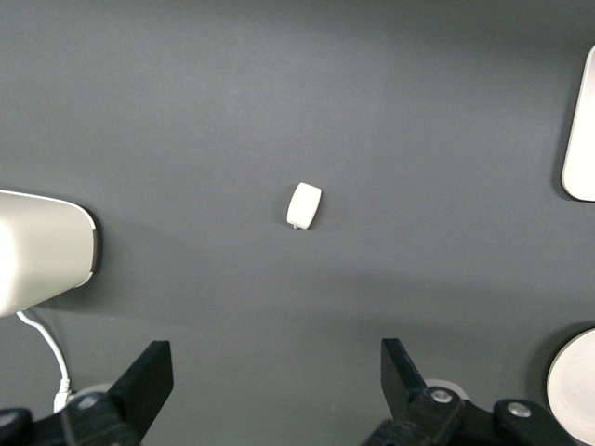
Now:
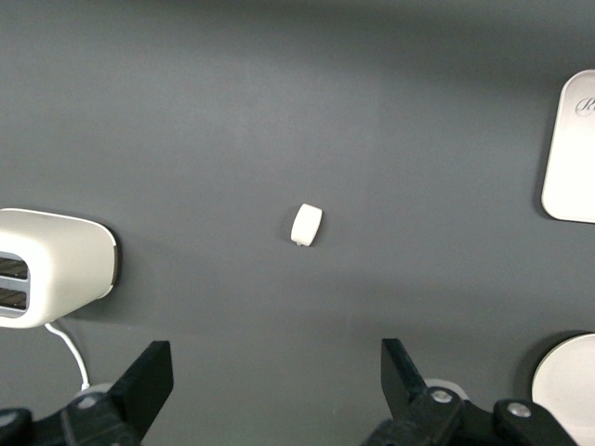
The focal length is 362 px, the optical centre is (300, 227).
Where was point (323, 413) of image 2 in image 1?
[321, 410]
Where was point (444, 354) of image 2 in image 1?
[453, 346]
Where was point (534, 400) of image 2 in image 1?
[544, 397]
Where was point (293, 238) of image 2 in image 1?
[289, 220]
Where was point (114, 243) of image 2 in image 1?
[93, 227]
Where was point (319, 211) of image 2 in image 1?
[318, 191]
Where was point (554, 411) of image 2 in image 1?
[570, 407]
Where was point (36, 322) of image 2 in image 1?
[4, 312]
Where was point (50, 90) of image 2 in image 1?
[18, 55]
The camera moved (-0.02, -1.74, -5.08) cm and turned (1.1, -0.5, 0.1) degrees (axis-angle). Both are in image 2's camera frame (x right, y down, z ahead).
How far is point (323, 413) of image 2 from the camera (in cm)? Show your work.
Match in image 1: (321, 410)
Lens distortion: small
With the camera's turn undone = (321, 410) rotated by (-1.1, 0.5, -0.1) degrees = (325, 419)
Disparity in y = 419 - 413 = 6 px, too small to triangulate
Estimated depth ~ 63.0 cm
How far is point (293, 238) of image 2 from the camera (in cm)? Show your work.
Match in image 1: (289, 220)
Lens distortion: small
With the camera's turn undone = (289, 220) rotated by (-1.1, 0.5, -0.1) degrees = (292, 227)
Disparity in y = 227 - 238 = -11 px
Pixels from centre = 227 - 227 = 0 px
Depth = (focal length * move down - pixels from centre * move ahead) / disparity = (362 * (-1.74) - 0 * (-5.08)) / (-11) = (-629.88 - 0) / (-11) = -629.88 / (-11) = 57.3 cm
